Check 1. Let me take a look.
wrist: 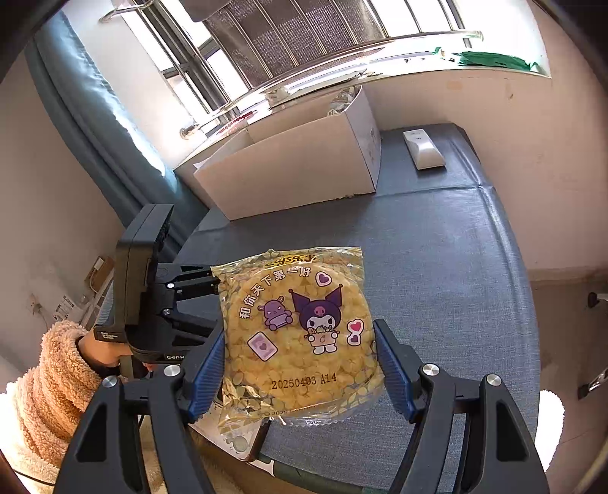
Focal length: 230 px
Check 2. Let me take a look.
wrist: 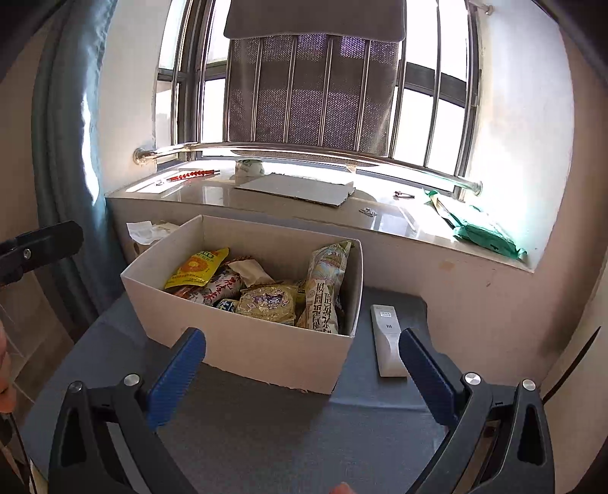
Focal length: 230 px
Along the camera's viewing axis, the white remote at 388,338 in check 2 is 31.6 centimeters out.
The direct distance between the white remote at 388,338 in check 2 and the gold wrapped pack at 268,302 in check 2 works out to 18.2 centimeters.
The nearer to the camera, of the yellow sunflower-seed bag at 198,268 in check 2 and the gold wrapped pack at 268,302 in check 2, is the gold wrapped pack.
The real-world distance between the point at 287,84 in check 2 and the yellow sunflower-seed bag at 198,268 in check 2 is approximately 71.1 centimeters.
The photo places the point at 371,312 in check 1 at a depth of 19.2 centimeters.
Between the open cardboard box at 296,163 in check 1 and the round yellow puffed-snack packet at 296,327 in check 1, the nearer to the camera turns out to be the round yellow puffed-snack packet.
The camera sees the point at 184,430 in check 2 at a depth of 19.4 centimeters.
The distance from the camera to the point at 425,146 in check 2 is 65.4 centimeters.
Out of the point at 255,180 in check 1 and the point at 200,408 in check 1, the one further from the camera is the point at 255,180 in check 1.
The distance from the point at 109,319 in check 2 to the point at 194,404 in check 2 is 23.6 centimeters.
